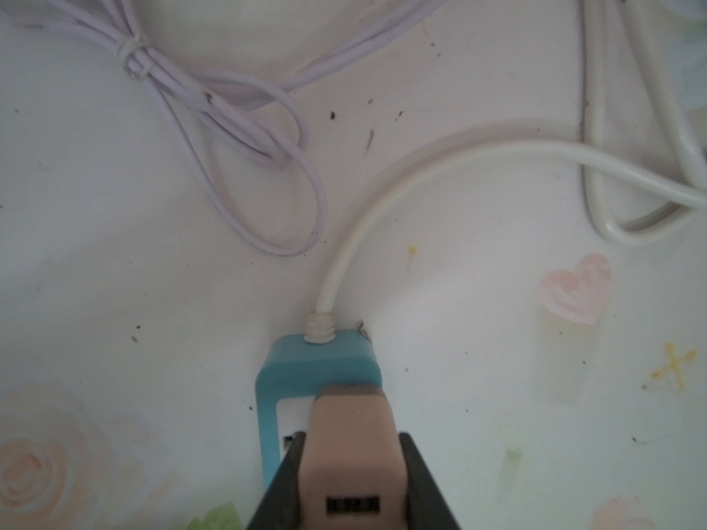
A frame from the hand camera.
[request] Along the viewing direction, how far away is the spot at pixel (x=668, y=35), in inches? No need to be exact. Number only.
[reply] 6
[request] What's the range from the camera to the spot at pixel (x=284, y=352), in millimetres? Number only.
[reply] 120
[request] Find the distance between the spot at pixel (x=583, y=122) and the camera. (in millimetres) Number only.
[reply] 143
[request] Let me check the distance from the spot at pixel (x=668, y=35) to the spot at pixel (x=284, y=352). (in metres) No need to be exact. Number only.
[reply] 0.22
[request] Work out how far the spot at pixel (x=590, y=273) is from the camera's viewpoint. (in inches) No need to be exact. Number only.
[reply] 6
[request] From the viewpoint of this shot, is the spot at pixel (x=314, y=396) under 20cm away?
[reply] yes
